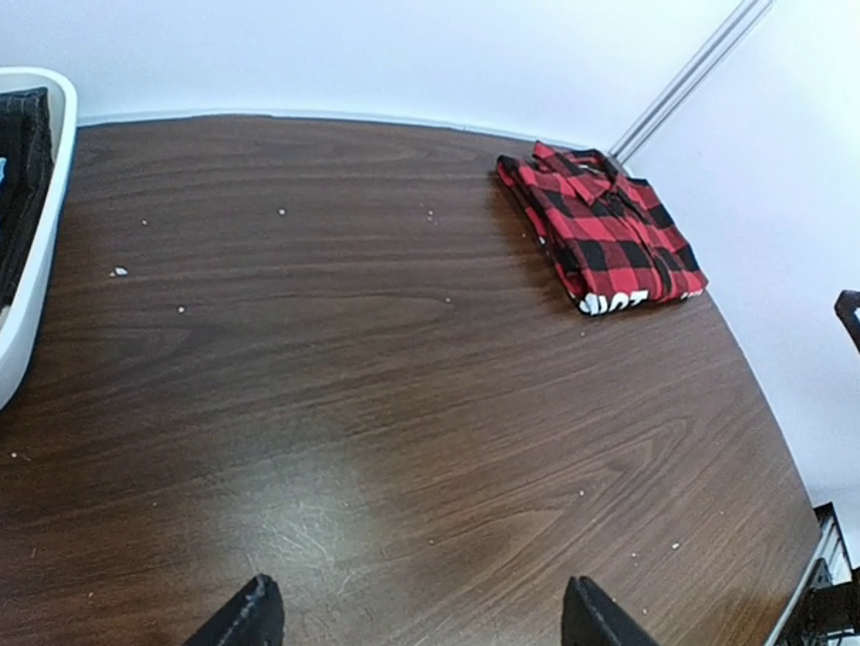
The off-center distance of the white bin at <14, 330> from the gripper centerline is 18.6 cm left.
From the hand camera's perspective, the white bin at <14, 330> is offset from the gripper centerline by 2.9 cm up.
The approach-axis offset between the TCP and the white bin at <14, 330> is 9.1 cm.
